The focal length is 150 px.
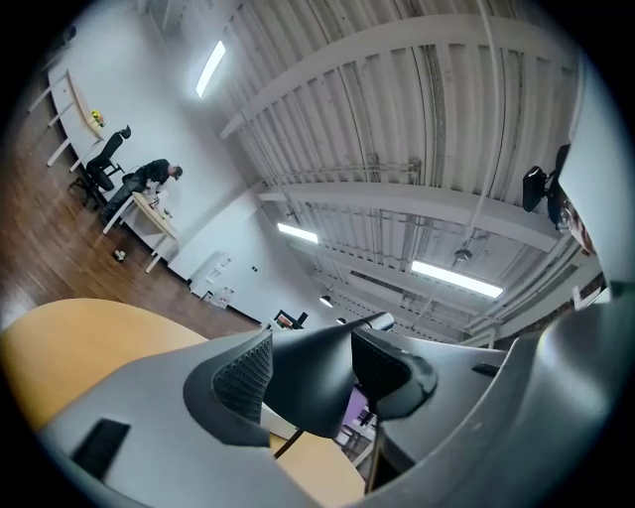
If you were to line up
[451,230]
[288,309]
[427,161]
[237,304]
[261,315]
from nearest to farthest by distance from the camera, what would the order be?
[427,161]
[451,230]
[237,304]
[261,315]
[288,309]

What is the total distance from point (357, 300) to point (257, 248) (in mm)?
3514

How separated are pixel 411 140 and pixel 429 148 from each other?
0.202m

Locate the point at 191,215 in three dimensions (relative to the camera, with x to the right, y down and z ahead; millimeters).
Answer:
(-2568, -743, 2550)

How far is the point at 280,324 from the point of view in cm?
258.6

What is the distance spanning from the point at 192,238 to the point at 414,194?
3786mm

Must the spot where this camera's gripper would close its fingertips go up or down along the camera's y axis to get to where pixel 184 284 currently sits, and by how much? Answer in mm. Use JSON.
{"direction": "down", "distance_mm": 651}

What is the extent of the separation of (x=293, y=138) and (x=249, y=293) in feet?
12.916

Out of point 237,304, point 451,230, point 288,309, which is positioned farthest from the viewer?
point 288,309

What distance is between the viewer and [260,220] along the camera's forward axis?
3.741m

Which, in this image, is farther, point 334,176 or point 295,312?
point 295,312

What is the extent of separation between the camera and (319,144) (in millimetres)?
1877

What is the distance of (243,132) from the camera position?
95.12 inches

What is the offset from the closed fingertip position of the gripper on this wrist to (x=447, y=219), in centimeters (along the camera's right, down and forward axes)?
(134.8, -37.9, 111.4)

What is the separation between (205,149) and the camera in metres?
2.289

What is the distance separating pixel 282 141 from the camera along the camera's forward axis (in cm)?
217.7

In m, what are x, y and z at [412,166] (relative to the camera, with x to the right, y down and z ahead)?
(1.090, -0.966, 1.384)

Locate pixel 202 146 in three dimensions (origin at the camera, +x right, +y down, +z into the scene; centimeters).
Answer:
(-227.5, -212.8, 221.6)

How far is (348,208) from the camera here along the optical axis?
2.529 meters

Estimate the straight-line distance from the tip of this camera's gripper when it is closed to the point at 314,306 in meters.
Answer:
5.915

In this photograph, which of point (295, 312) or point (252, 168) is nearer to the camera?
point (252, 168)

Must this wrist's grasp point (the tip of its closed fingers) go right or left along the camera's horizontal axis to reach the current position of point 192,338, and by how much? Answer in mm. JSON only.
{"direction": "left", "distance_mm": 574}

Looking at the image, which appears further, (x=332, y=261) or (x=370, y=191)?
(x=332, y=261)

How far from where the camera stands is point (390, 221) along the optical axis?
2.163 metres

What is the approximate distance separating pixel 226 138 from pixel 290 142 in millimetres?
1680

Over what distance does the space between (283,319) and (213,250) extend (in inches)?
84.34

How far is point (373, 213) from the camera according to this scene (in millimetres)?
2272
